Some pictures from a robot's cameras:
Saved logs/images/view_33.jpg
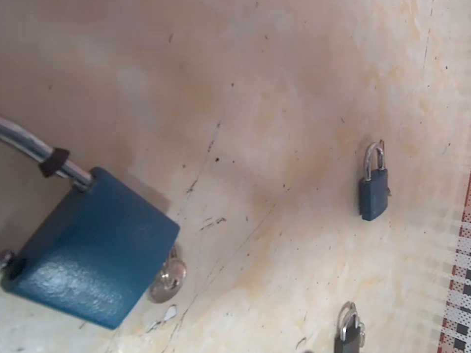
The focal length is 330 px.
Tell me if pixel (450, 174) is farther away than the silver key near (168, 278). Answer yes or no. yes
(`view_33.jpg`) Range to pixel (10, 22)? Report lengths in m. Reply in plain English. Relative to the camera, pixel (10, 22) sits at a depth of 0.121 m.
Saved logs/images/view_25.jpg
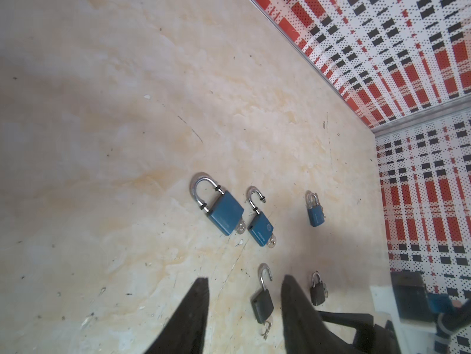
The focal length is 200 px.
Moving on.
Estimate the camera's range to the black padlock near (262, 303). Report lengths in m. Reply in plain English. The black padlock near (262, 303) sits 0.284 m from the camera.
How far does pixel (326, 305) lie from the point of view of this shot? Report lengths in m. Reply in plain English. The camera sees pixel (326, 305) at a depth of 0.387 m.
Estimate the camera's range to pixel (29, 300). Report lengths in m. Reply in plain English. From the viewpoint of this photo, pixel (29, 300) is 0.167 m away.
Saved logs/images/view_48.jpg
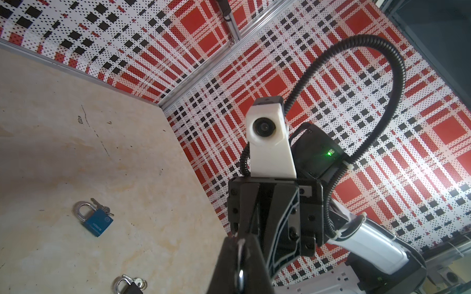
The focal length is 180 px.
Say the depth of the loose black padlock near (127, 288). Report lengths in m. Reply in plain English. The loose black padlock near (127, 288) is at a depth of 0.315 m.
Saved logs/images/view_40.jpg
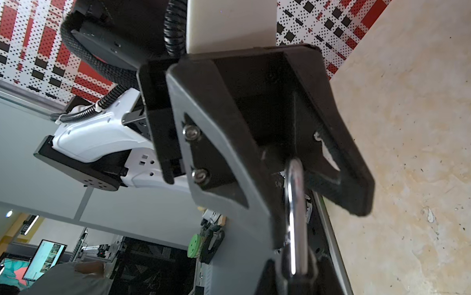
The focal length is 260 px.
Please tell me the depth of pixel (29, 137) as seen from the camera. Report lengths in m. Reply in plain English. As far as I can tell, pixel (29, 137) is 0.814 m from the camera.
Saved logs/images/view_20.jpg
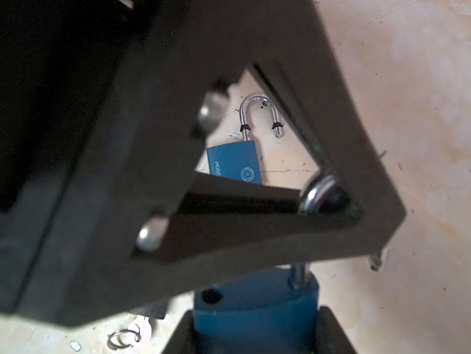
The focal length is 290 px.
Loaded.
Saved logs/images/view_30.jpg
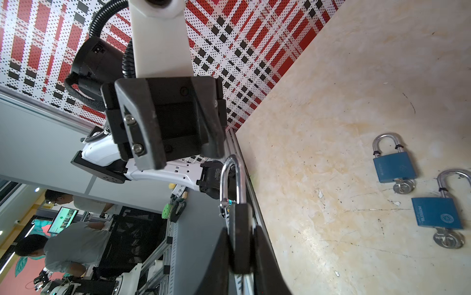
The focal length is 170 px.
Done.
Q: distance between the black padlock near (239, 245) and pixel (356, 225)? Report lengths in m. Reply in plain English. The distance of the black padlock near (239, 245) from pixel (356, 225) is about 0.296 m.
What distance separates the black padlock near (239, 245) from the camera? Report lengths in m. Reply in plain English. The black padlock near (239, 245) lies at roughly 0.076 m from the camera.
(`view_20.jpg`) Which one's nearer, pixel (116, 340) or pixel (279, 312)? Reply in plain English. Measured from the camera, the closer of pixel (116, 340) and pixel (279, 312) is pixel (279, 312).
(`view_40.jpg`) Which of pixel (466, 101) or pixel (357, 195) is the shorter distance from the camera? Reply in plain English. Of pixel (466, 101) and pixel (357, 195), the camera is closer to pixel (357, 195).
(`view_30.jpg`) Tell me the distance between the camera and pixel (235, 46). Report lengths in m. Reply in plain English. The estimated depth of pixel (235, 46) from the camera is 0.587 m.
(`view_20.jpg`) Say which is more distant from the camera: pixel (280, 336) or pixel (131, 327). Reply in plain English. Comparing pixel (131, 327) and pixel (280, 336), the more distant object is pixel (131, 327).
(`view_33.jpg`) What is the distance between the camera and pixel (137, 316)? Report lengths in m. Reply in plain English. Along the camera's viewing axis, pixel (137, 316) is 0.161 m out.
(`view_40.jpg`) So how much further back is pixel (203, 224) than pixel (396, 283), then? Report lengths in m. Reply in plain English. Measured from the camera, pixel (203, 224) sits behind pixel (396, 283) by 0.673 m.
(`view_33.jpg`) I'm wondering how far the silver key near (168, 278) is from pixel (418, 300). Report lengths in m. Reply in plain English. The 3D distance between pixel (418, 300) and the silver key near (168, 278) comes to 0.440 m.
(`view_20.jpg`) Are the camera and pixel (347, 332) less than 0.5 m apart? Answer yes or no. yes
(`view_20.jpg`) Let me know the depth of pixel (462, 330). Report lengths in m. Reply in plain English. As far as I can tell, pixel (462, 330) is 0.211 m from the camera.
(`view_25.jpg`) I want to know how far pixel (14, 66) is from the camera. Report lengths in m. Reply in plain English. The camera depth at pixel (14, 66) is 0.187 m.
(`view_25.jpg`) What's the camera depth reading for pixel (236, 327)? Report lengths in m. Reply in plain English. The range from the camera to pixel (236, 327) is 0.267 m.
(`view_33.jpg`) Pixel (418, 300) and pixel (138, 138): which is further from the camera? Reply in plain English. Of pixel (418, 300) and pixel (138, 138), the more distant from the viewpoint is pixel (418, 300).
